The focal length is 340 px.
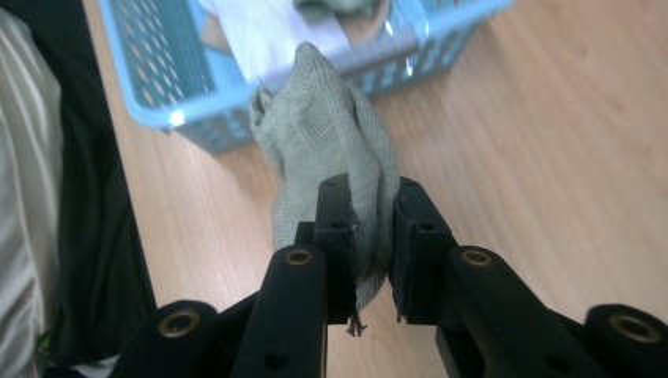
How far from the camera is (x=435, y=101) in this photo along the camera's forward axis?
251mm

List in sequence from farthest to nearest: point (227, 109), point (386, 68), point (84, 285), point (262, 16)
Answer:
point (84, 285) > point (262, 16) > point (386, 68) > point (227, 109)

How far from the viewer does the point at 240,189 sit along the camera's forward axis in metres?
0.239

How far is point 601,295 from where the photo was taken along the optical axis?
8.65 inches

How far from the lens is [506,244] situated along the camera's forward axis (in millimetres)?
228

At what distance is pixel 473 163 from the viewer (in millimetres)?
241

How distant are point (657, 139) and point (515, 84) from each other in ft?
0.344

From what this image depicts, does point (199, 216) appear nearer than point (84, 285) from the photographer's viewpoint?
Yes

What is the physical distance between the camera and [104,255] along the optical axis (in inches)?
10.67

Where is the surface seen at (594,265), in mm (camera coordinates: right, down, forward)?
(172, 51, 224)

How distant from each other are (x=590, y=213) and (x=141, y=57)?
0.300m

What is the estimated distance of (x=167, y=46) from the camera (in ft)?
0.801

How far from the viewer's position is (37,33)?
28.9 cm

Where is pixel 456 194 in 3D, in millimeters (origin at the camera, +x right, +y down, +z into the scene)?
(85, 4, 236)

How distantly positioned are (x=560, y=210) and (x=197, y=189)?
250 millimetres

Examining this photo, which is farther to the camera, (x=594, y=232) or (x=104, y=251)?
(x=104, y=251)

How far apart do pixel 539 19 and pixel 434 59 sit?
11.1 cm
